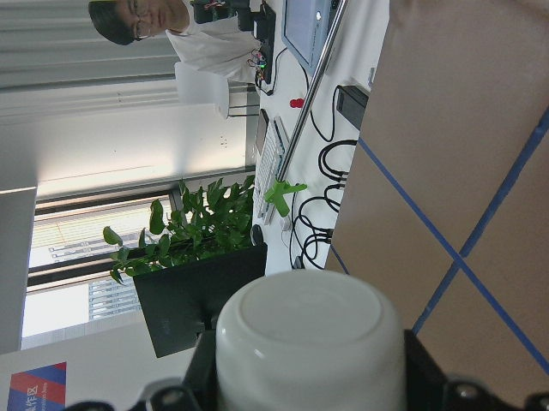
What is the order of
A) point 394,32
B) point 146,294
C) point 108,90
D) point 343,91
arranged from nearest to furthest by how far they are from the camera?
point 394,32 < point 343,91 < point 146,294 < point 108,90

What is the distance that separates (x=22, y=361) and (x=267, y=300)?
285.3 cm

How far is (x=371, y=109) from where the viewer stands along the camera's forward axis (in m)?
0.545

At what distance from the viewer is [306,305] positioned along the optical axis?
4.85 inches

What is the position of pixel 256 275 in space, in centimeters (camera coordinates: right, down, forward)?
(-5.2, 18.1, 103.3)

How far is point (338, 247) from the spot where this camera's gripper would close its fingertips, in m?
0.580

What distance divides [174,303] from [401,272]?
0.635 metres

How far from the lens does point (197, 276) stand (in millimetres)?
950

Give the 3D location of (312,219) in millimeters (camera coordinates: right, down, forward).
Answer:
(92, 36, 1009)

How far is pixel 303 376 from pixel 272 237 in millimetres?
1316

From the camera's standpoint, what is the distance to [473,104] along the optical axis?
0.382 m

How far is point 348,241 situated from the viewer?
0.684 meters

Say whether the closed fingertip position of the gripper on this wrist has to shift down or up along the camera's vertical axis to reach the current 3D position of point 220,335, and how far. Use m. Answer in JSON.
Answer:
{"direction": "up", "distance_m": 0.019}

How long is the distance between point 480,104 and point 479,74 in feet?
0.092

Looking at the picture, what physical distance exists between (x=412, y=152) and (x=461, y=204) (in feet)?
0.302

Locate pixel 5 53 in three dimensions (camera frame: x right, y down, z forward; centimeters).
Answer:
(-195.1, -109.8, 285.2)

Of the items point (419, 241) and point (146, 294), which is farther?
point (146, 294)

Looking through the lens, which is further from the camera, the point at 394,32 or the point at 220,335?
the point at 394,32

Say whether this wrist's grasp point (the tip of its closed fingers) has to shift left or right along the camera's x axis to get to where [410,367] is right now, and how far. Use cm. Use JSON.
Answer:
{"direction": "right", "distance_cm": 3.2}

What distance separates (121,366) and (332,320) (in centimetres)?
263.9

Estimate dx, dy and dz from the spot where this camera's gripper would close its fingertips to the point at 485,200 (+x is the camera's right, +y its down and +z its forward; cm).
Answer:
(19.3, -6.2, 22.8)

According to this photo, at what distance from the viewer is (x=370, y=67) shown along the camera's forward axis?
663 millimetres

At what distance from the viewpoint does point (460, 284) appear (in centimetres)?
44.3

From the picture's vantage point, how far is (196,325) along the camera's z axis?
43.54 inches

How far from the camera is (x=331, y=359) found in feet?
0.340

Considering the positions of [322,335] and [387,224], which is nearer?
[322,335]

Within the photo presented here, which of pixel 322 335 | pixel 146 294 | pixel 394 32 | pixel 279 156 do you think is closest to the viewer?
pixel 322 335
